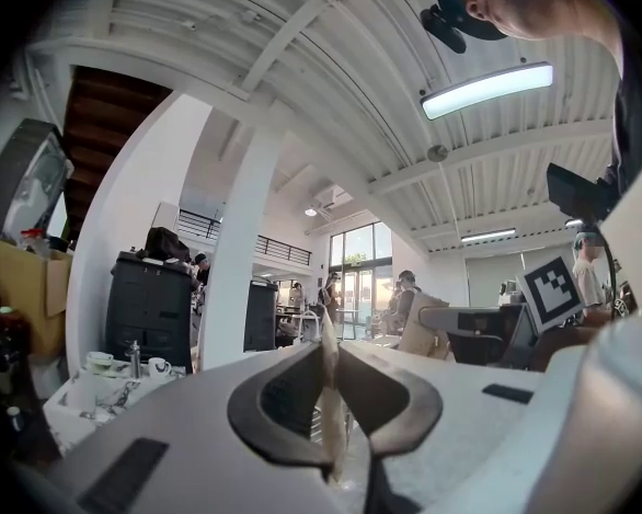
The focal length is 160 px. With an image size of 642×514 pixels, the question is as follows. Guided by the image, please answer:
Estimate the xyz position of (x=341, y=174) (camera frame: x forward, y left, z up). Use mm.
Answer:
(1801, -226, 955)

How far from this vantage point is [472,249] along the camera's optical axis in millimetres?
3507

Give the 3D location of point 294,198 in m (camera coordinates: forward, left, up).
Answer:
(7.010, 1.181, 2.539)

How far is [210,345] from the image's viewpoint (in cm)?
67.6

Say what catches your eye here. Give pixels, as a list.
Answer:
- white cup (159, 365)

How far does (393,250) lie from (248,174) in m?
5.213

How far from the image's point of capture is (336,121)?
136.8cm

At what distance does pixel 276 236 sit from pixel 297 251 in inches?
48.59

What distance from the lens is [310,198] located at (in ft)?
22.820

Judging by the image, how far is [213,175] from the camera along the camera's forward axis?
5.171 m

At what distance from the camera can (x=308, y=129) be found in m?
1.433

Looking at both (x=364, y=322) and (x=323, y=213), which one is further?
(x=323, y=213)

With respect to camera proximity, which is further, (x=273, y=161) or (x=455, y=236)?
(x=455, y=236)

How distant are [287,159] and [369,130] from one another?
462.9cm

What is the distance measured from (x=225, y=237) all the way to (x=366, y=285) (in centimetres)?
571.0

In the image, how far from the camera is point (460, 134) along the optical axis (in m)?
1.184

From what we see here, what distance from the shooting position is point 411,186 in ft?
6.887

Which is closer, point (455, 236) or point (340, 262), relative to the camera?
point (455, 236)
